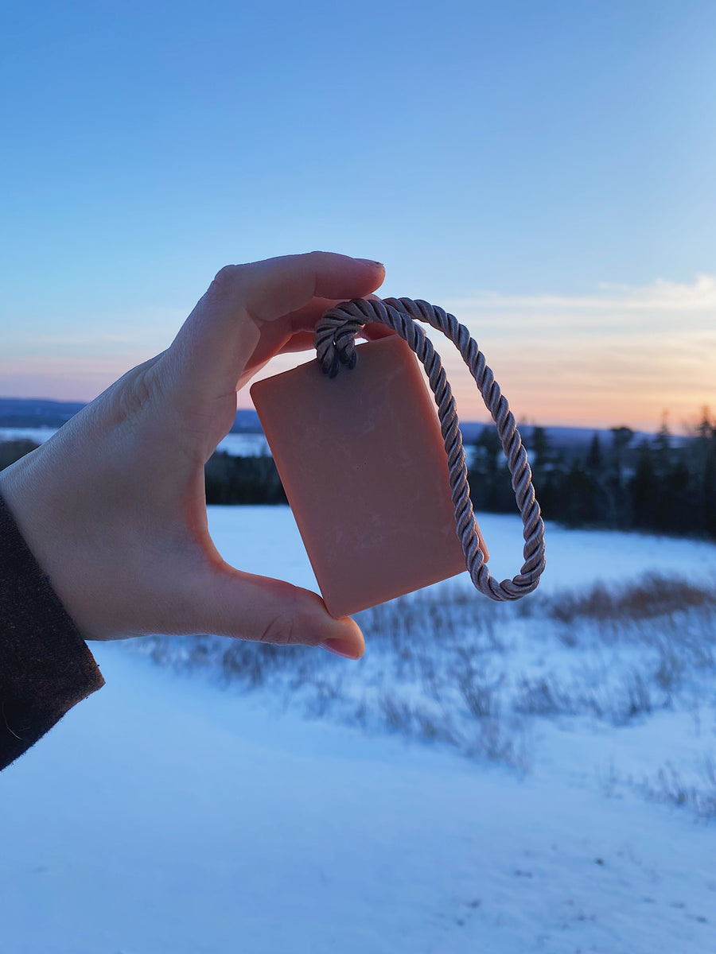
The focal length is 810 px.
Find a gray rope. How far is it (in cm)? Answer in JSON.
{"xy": [495, 401], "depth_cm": 26.7}
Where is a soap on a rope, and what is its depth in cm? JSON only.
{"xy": [363, 474], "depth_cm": 28.8}
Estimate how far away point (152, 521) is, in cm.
28.7
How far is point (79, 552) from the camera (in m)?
0.29
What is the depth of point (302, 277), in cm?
28.4
